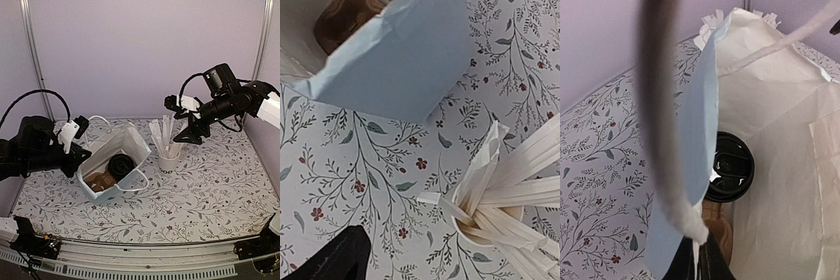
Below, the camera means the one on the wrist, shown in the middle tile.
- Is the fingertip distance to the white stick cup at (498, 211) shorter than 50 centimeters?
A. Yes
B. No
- A
